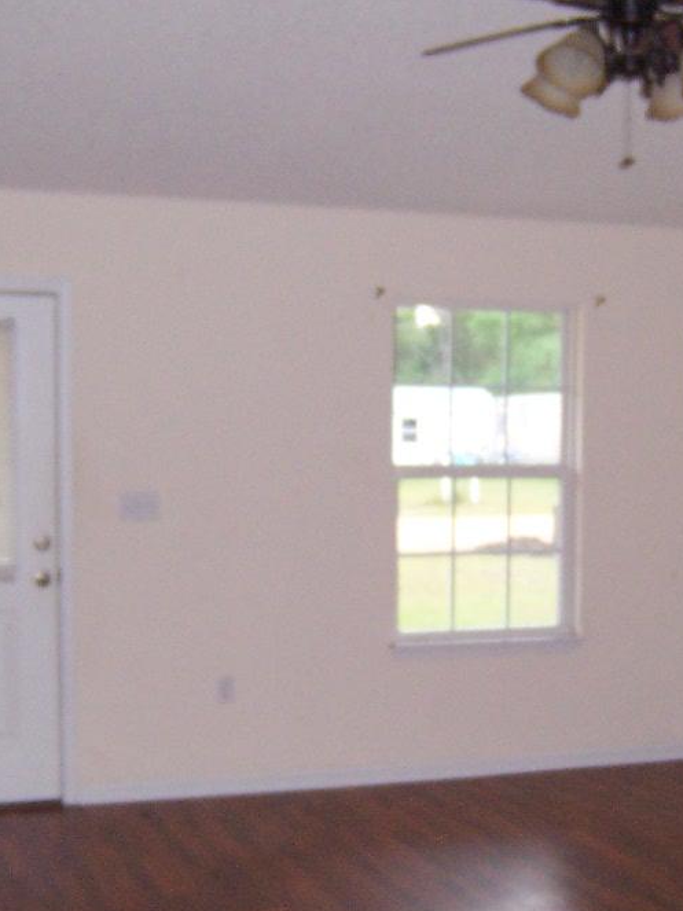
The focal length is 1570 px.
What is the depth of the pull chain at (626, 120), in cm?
392.0
